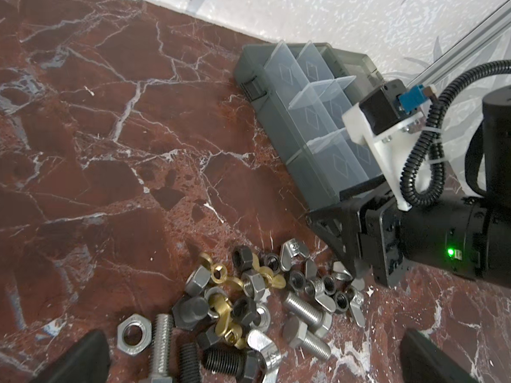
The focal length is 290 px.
If someone wants to set a spoon beside the large silver hex nut at (x=136, y=320) on the same side as the gripper, which side, left or right, in the camera's view should they use? -> Right.
Suppose I mirror this picture across its horizontal axis. Would the large silver hex nut at (x=136, y=320) then appear on the right or left? -> Left.
